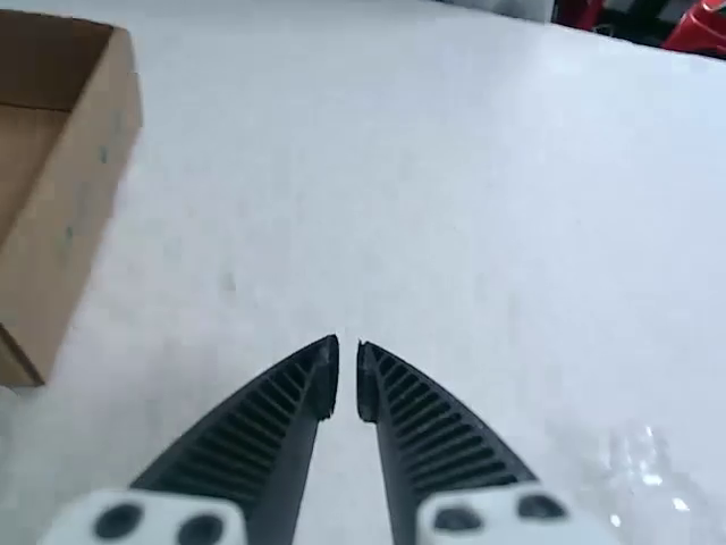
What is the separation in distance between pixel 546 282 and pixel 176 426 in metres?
0.178

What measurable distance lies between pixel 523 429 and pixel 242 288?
0.432ft

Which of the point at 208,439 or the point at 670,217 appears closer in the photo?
the point at 208,439

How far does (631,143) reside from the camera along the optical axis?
329mm

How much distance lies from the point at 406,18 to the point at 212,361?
273 millimetres

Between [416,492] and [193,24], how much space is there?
1.057ft

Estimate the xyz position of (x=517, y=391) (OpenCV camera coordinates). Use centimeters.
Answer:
(6.1, 5.0, 21.7)

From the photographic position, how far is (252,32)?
320 millimetres

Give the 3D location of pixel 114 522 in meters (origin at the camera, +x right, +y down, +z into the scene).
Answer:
(-0.036, 0.035, 0.071)

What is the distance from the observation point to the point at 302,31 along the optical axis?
12.94 inches

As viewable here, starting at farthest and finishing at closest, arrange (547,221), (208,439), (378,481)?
1. (547,221)
2. (378,481)
3. (208,439)

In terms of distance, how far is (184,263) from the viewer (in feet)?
0.731

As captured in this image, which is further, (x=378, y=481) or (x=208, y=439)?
(x=378, y=481)

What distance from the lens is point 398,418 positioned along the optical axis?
0.104m

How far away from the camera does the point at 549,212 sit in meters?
0.279

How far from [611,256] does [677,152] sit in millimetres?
118

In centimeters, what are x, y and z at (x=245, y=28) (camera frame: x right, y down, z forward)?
(-8.0, -15.3, 32.2)

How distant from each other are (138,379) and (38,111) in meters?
0.160

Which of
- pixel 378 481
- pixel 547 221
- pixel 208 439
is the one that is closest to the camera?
pixel 208 439

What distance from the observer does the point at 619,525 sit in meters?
0.197

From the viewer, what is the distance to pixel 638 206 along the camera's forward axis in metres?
0.298

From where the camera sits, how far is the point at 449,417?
10.2 centimetres

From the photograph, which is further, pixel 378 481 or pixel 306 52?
pixel 306 52
